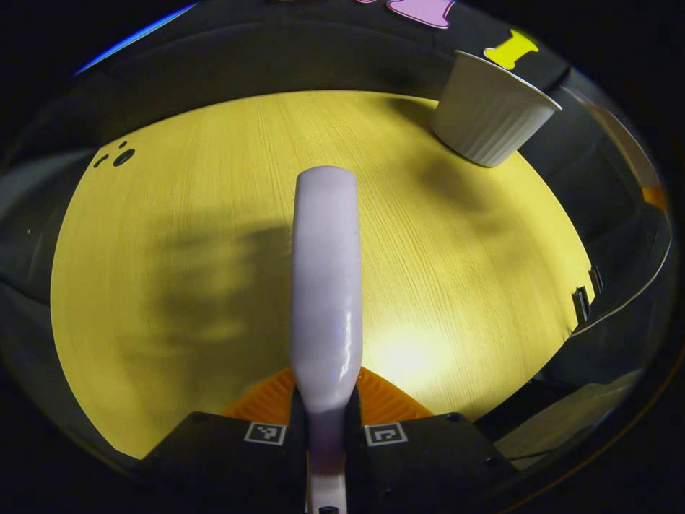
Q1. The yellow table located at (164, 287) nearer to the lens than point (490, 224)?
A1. yes

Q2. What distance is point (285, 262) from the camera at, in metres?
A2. That's 0.193 m.

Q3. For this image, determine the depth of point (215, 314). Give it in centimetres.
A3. Estimated at 16.8 cm.

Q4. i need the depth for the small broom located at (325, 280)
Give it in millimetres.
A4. That's 102 mm.

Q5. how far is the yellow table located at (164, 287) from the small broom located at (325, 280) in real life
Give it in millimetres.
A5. 167 mm or so.

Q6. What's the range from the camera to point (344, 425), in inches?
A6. The depth is 3.4 in.

